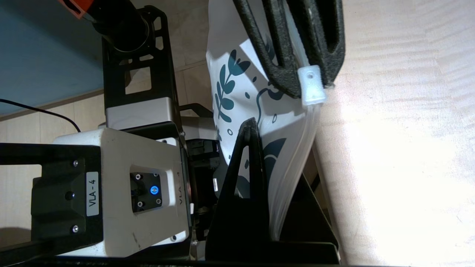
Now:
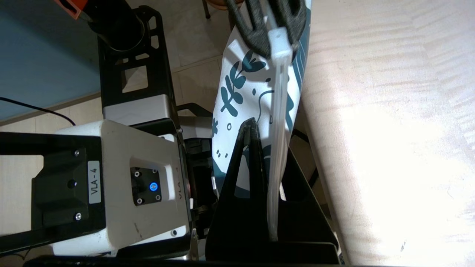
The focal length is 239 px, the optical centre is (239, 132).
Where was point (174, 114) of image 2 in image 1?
[176, 116]
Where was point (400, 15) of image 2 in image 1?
[413, 27]
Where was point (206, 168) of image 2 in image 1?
[208, 169]
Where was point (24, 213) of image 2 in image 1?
[27, 207]
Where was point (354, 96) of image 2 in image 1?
[362, 111]
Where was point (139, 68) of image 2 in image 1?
[143, 68]
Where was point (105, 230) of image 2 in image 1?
[102, 243]
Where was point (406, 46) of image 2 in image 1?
[418, 61]
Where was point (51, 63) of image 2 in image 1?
[56, 59]
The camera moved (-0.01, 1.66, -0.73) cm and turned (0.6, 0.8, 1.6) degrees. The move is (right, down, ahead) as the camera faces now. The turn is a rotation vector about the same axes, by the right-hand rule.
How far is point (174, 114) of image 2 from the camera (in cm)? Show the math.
Same point in image 1: (176, 116)
Lens distortion: small
With the camera's turn undone = (176, 116) rotated by (-0.6, -0.8, -1.6) degrees = (172, 120)
Parallax in y = 120 - 114 = 6 px, too small to triangulate
Depth ≈ 51.7 cm
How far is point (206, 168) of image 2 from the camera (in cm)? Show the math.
Same point in image 1: (208, 169)
Lens distortion: small
With the camera's turn undone = (208, 169) rotated by (-0.6, -0.8, -1.6) degrees = (206, 173)
Parallax in y = 173 - 168 = 5 px, too small to triangulate
Depth ≈ 85.5 cm
